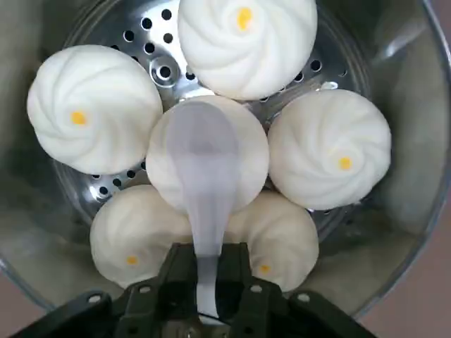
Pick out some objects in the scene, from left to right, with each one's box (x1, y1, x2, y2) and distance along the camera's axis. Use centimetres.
1. large metal pot: [0, 0, 450, 315], 14.1 cm
2. white steamed bun: [27, 45, 162, 175], 14.7 cm
3. white steamed bun: [90, 185, 192, 288], 17.5 cm
4. white steamed bun: [146, 96, 269, 212], 16.4 cm
5. white steamed bun: [178, 0, 317, 100], 13.7 cm
6. white steamed bun: [226, 192, 319, 292], 17.7 cm
7. white steamed bun: [268, 90, 391, 210], 15.4 cm

